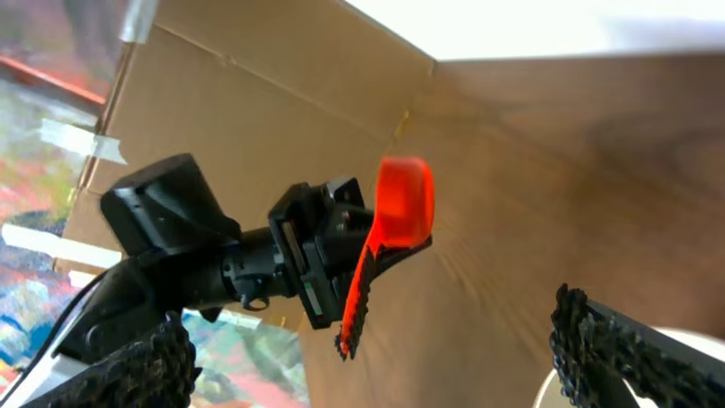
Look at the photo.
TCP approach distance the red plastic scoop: 14.3 cm
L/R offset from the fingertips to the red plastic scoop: 2.7 cm to the right
